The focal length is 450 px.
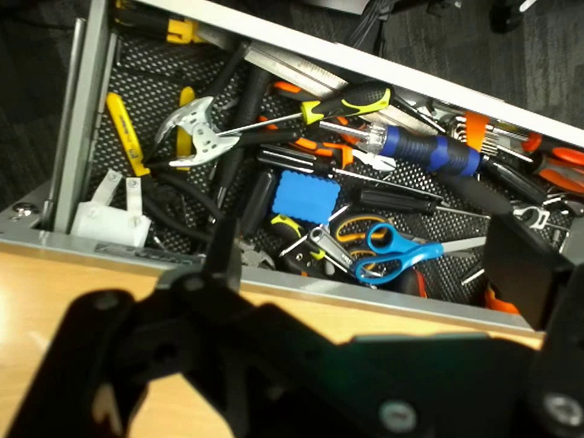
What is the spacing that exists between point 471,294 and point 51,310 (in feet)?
1.801

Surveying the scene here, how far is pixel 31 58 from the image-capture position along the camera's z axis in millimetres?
1227

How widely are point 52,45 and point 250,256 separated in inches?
40.76

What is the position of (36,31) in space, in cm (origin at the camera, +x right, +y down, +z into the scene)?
(-68.3, -50.2, 121.5)

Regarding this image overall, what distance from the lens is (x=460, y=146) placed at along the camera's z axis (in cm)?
53.7

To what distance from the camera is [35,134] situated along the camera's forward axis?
1269 millimetres

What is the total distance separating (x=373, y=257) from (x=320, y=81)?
0.239m

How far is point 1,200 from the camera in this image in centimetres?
129.0

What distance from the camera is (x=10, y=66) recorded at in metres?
1.223

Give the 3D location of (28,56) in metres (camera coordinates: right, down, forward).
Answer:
(-0.712, -0.438, 1.226)

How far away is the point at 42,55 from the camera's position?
123.0cm

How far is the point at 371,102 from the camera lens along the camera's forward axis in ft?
1.600

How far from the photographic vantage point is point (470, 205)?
0.609 m
